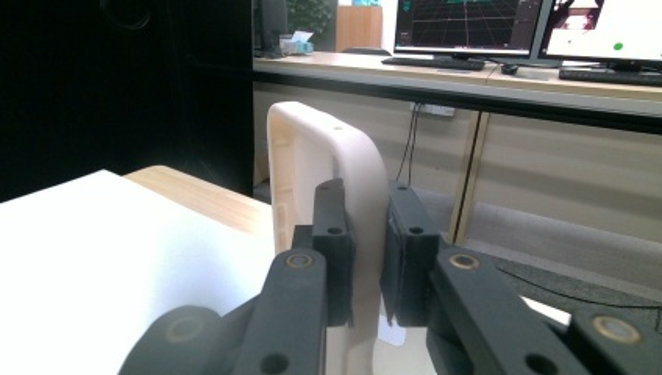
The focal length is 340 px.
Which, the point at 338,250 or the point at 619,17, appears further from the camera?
the point at 619,17

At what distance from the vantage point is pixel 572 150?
45.10 inches

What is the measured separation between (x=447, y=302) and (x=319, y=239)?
30 millimetres

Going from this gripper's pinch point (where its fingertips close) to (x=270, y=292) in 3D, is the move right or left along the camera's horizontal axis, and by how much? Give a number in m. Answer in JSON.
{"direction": "left", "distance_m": 0.019}

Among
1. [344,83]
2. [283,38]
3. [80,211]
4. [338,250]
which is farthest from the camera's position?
[283,38]

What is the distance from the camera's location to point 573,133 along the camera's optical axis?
1125 millimetres

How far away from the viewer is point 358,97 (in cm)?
147.6

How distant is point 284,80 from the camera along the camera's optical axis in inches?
47.74

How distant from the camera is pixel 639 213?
1118 millimetres

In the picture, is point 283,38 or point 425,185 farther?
point 283,38

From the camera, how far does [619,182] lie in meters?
1.114

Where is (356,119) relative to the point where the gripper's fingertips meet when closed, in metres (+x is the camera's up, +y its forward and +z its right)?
(0.307, 1.407, 0.108)

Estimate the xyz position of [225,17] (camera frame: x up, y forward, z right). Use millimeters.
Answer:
(630, 1260, -392)

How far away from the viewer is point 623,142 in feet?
3.500

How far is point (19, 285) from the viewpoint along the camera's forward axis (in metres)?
0.354

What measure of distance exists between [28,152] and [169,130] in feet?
1.721

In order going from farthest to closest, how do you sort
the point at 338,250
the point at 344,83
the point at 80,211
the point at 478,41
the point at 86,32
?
the point at 478,41, the point at 86,32, the point at 344,83, the point at 80,211, the point at 338,250

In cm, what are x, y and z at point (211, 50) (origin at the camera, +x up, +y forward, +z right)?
(54.7, 135.9, -47.8)

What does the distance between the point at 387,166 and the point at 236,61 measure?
0.768 meters

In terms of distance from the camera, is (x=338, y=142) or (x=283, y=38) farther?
(x=283, y=38)

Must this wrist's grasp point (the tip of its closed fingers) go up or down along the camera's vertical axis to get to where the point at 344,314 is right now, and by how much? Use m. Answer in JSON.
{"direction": "down", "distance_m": 0.024}

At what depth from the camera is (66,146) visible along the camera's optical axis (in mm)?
1268

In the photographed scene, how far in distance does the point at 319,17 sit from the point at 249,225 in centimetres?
438.1

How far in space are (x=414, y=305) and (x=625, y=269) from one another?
1.667 meters

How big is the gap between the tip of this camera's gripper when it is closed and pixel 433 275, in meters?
0.043

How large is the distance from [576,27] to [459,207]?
0.788 meters

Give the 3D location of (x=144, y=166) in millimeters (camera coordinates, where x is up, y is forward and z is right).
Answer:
(93, 1539, -848)
